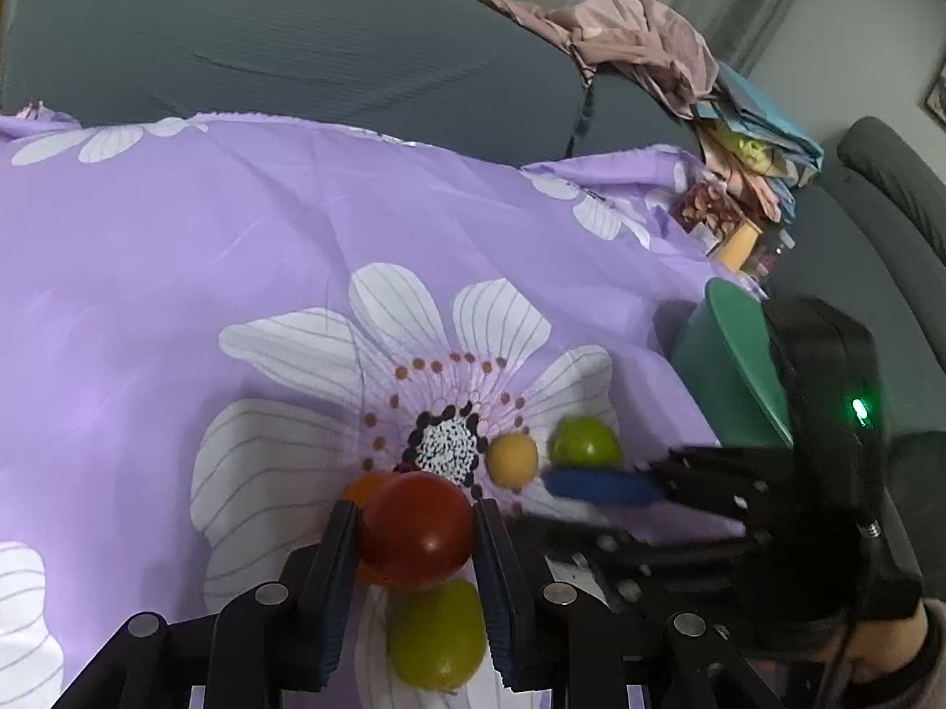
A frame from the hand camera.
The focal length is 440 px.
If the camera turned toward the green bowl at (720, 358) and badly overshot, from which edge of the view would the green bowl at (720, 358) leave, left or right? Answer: left
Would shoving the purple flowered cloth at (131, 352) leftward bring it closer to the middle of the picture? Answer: no
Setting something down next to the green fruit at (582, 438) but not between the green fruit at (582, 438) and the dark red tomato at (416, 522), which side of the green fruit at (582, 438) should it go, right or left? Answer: right
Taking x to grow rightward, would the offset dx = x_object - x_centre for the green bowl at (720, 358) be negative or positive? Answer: positive
